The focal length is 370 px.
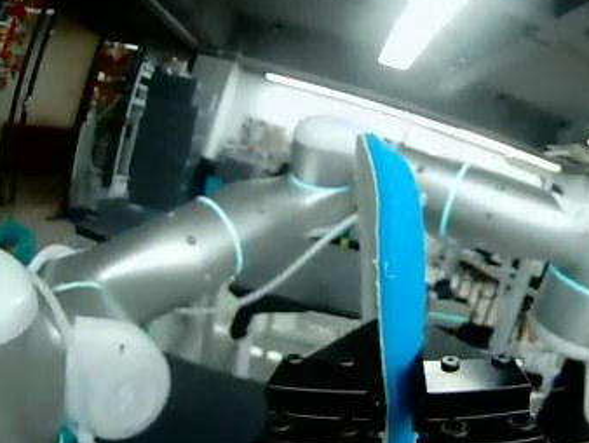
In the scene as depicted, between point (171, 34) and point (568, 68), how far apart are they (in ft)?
19.747

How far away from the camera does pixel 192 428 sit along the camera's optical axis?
0.606 meters

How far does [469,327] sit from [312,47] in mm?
5054

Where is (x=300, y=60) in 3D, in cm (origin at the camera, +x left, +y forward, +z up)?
(0.9, 574.8, 264.5)

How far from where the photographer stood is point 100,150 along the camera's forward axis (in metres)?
3.923

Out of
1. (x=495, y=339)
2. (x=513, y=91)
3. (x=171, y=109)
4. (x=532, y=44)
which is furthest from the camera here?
(x=513, y=91)

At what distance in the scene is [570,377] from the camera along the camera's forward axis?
157.3 cm

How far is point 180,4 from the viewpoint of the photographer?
4255 millimetres

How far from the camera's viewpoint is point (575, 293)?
32.3cm

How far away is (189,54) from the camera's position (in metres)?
5.933

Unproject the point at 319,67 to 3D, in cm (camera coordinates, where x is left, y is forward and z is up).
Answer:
(-31.9, 571.0, 251.5)

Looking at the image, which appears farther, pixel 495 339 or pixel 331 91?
pixel 331 91

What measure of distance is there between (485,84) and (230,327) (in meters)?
5.127

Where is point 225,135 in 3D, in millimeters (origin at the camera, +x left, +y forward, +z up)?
(1268, 6369, 1476)

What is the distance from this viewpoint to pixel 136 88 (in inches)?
149.79

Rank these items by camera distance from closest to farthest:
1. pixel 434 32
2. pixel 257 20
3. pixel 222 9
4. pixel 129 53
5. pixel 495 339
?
pixel 495 339 < pixel 434 32 < pixel 129 53 < pixel 222 9 < pixel 257 20

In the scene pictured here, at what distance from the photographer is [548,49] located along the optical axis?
297.6cm

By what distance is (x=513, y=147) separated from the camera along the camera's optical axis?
5.273 metres

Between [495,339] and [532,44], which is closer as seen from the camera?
[495,339]

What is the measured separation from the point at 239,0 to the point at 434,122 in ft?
12.366

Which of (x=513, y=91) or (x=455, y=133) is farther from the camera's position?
(x=455, y=133)

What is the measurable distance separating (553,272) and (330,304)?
1.122 metres

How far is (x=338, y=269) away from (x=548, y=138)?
17.422 feet
